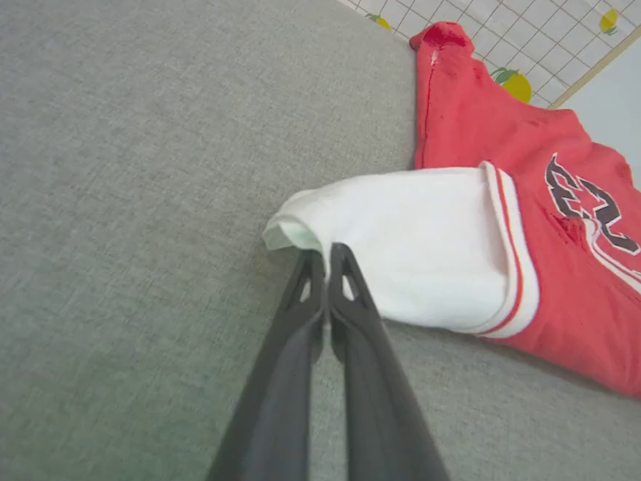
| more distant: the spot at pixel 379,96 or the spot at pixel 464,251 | The spot at pixel 379,96. |
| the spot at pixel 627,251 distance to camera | 24.8 cm. |
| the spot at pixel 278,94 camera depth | 19.6 cm. |
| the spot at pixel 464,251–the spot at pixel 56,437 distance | 15.9 cm. |
